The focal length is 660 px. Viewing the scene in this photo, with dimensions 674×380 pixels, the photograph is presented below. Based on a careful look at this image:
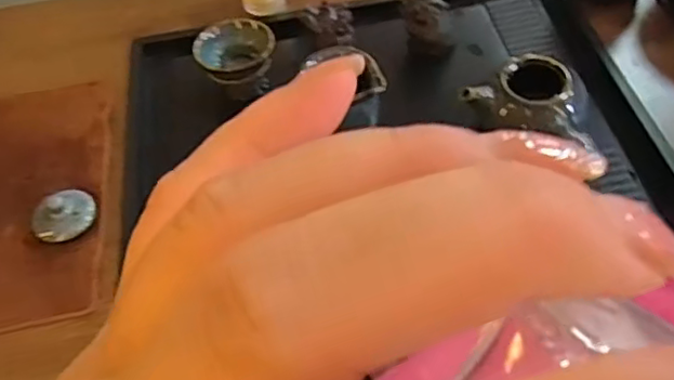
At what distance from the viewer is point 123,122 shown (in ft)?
2.144

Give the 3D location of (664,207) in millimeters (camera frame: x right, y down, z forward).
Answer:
(281, 14, 555)

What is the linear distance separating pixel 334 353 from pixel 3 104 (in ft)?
2.311

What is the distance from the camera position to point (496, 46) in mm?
671

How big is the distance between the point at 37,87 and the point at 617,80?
0.601 m

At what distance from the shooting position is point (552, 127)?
542 millimetres

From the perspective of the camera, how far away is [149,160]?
63.8 centimetres

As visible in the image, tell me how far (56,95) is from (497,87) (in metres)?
0.455

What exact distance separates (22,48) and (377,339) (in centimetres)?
75.5

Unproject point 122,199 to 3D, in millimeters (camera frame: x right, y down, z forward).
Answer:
(-191, 7, 601)

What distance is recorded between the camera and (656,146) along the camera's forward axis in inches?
22.36

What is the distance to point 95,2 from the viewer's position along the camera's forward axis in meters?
0.750

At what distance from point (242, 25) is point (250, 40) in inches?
0.64

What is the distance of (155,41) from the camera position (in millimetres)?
728

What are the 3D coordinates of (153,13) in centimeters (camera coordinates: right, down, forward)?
(-21.3, -20.7, 76.6)

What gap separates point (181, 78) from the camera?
66.3 cm

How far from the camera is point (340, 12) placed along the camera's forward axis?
0.640 m

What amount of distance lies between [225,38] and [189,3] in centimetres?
16.8
